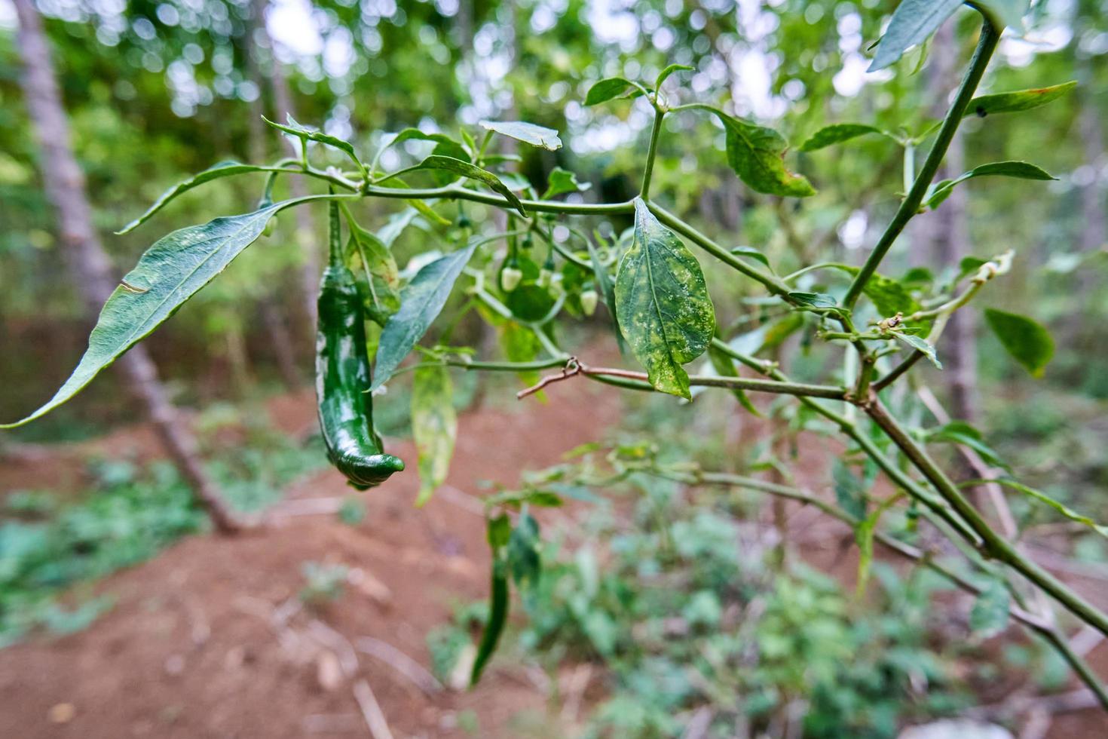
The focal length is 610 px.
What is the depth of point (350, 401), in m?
0.25
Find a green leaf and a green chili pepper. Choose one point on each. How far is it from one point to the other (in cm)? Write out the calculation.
Green leaf: at (662, 304), depth ≈ 20.3 cm
Green chili pepper: at (347, 375), depth ≈ 26.2 cm
Difference in the image plane ≈ 12.6 cm
Depth difference = 26.2 − 20.3 = 5.9 cm
Total distance = √(difference in the image plane² + depth difference²) = √(12.6² + 5.9²) = 13.9 cm
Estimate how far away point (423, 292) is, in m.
0.24
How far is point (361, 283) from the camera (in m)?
0.27
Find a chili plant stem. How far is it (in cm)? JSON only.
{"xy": [930, 162], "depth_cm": 18.6}
